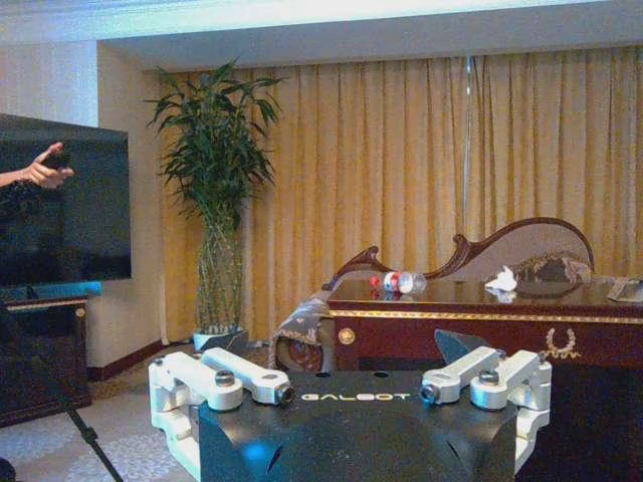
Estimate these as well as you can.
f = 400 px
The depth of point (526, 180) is 3.03 m.
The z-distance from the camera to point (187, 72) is 3.29 m.
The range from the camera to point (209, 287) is 2.73 m.
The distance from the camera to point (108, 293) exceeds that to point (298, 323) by 0.93 m.
